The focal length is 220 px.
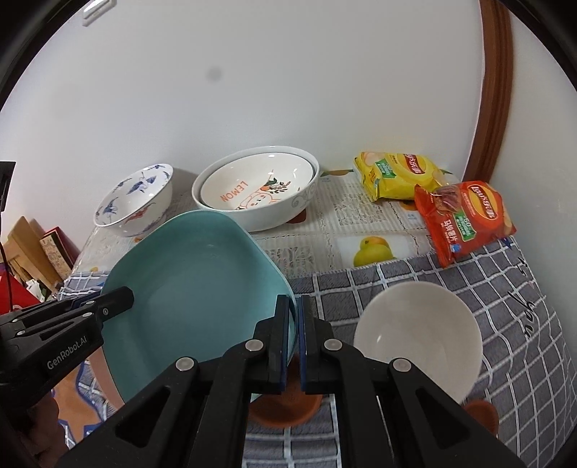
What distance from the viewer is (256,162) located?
38.9 cm

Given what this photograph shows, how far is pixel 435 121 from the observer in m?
0.358

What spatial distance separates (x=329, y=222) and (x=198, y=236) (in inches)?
8.35

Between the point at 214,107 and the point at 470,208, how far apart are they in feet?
1.491

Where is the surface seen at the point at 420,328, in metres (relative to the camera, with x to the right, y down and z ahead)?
(0.123, 0.080, 0.179)

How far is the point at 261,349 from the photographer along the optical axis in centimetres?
7.3

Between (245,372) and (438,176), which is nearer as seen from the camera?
(245,372)

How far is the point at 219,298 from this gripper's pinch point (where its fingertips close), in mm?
55

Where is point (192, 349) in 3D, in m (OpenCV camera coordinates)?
(-0.070, 0.073, 0.131)

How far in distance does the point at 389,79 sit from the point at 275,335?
0.453 m

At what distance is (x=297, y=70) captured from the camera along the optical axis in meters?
0.295

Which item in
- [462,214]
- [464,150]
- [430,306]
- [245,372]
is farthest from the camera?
[464,150]

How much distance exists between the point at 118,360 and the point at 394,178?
0.406 metres

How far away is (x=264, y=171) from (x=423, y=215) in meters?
0.281

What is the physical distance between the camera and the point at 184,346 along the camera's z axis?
0.132 metres

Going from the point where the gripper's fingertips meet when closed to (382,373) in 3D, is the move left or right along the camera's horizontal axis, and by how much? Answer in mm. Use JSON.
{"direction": "right", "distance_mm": 30}

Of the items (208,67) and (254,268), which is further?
(208,67)

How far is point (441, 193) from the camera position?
10.01 inches

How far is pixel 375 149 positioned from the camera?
0.410 m

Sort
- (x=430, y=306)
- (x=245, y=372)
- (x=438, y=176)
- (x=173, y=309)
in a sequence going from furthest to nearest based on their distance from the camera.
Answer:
(x=438, y=176)
(x=430, y=306)
(x=173, y=309)
(x=245, y=372)

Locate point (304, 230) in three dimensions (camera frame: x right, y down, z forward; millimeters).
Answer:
(17, -22, 321)

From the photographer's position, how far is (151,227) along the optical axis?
33.2cm

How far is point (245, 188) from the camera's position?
15.25 inches

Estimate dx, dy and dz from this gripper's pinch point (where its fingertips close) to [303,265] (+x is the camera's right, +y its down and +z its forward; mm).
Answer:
(11, -12, 144)

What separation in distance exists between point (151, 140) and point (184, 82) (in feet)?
0.459

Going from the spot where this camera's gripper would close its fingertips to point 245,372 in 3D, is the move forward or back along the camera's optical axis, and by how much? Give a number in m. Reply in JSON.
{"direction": "back", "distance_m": 0.067}

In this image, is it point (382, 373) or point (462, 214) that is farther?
point (462, 214)
